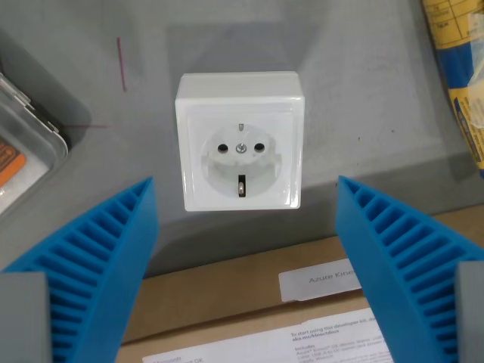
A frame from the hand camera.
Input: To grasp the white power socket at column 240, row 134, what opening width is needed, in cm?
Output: 6.0 cm
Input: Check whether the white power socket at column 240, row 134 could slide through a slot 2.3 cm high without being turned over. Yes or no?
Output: No
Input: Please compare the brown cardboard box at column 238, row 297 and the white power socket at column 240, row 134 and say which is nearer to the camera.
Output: The white power socket
